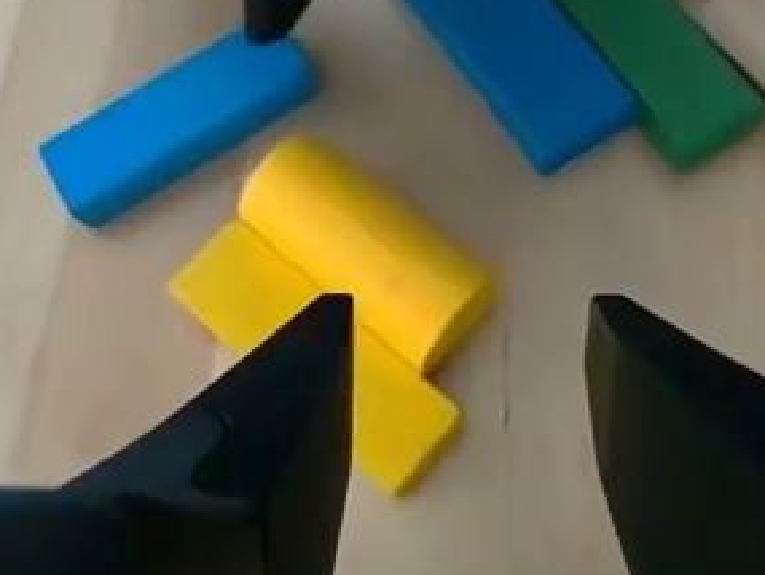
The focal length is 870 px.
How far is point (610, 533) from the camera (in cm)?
19.6
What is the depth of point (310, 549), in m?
0.08
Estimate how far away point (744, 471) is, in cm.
6.8
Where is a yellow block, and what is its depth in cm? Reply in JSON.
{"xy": [240, 288], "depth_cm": 21.0}
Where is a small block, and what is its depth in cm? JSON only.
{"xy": [240, 81], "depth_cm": 23.7}
